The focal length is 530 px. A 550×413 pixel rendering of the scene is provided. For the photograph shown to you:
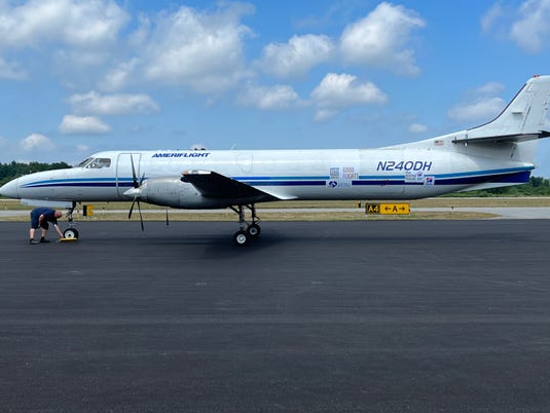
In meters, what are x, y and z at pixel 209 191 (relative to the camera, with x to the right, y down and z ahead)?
(-2.31, -0.52, 18.59)

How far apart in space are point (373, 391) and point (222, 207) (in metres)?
13.9

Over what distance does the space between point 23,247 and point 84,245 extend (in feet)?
7.05

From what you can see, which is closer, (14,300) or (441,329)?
(441,329)

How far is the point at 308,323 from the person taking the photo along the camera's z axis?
8.67m

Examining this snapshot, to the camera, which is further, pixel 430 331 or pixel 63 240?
pixel 63 240

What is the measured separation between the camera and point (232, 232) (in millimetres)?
24799

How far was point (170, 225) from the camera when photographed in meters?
28.9

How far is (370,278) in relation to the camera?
12662 mm

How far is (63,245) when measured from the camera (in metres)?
20.4

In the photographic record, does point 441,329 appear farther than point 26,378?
Yes

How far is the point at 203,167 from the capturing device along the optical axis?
70.8 ft

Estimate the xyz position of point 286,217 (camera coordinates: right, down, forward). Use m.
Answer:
(0.72, 0.69, 33.96)

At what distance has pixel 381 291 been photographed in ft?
36.8

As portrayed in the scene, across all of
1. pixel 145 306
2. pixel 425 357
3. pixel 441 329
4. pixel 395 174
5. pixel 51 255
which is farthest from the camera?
pixel 395 174

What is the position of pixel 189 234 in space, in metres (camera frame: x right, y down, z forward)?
(-3.85, 1.27, 23.93)

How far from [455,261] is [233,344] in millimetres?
10036

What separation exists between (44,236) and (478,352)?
18371 millimetres

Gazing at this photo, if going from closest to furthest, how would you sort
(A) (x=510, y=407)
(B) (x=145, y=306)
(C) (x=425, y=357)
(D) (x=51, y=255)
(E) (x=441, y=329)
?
1. (A) (x=510, y=407)
2. (C) (x=425, y=357)
3. (E) (x=441, y=329)
4. (B) (x=145, y=306)
5. (D) (x=51, y=255)

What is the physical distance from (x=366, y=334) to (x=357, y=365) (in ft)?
4.68

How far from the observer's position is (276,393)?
5710 mm

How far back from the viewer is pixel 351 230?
25419 mm

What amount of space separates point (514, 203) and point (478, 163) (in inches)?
1315
